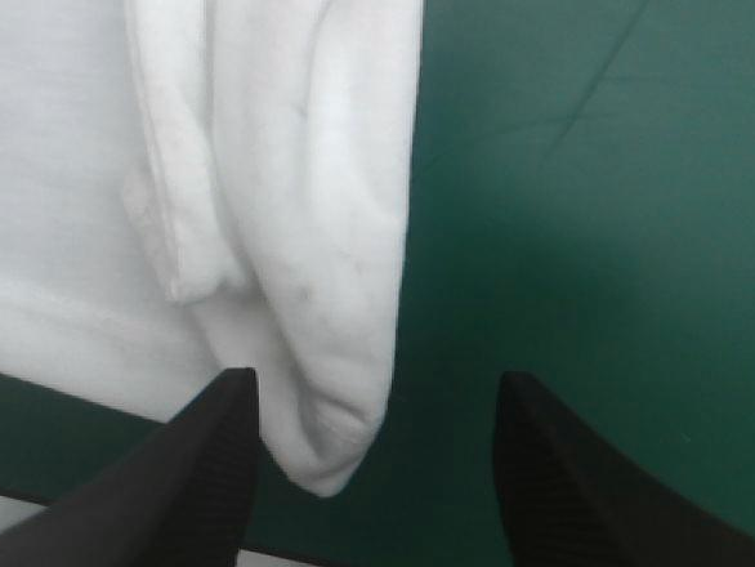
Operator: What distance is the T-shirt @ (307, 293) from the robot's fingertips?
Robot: 3 cm.
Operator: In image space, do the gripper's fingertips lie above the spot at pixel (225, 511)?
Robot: Yes.
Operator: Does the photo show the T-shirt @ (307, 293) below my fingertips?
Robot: No.
